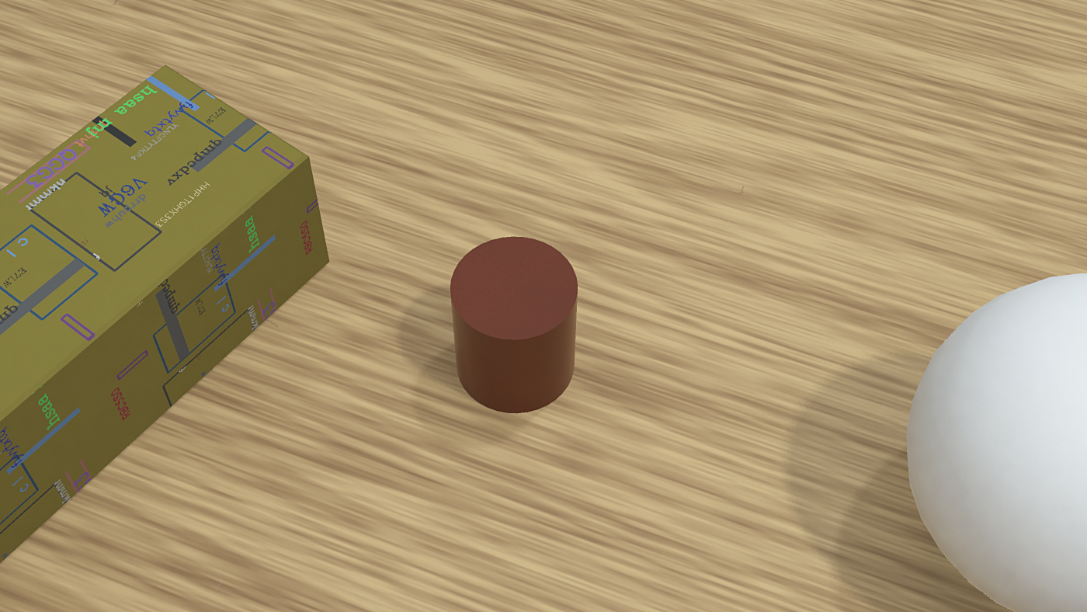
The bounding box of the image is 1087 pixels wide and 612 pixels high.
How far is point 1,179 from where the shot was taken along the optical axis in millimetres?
346

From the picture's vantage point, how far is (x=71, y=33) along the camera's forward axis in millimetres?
375

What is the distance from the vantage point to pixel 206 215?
0.29 meters

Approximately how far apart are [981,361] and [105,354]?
0.546 ft

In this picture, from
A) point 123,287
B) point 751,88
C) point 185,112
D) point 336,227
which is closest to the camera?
point 123,287

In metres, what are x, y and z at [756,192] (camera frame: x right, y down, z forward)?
(0.052, -0.028, 0.345)

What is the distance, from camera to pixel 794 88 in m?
0.36

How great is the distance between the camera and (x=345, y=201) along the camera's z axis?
13.48 inches

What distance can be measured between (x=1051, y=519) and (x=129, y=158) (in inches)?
7.70

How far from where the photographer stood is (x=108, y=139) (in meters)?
0.30

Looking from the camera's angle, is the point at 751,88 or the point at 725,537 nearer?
the point at 725,537

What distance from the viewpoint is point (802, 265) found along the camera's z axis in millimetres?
332

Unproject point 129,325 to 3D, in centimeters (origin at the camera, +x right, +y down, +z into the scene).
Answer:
(-8.2, 0.4, 28.0)

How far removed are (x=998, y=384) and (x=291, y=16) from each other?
0.717 feet

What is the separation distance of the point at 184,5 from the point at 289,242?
10.5 centimetres

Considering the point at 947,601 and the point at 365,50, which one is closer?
the point at 947,601

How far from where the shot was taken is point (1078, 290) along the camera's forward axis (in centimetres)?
25.3

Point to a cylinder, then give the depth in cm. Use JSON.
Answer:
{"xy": [514, 323], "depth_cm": 28.7}
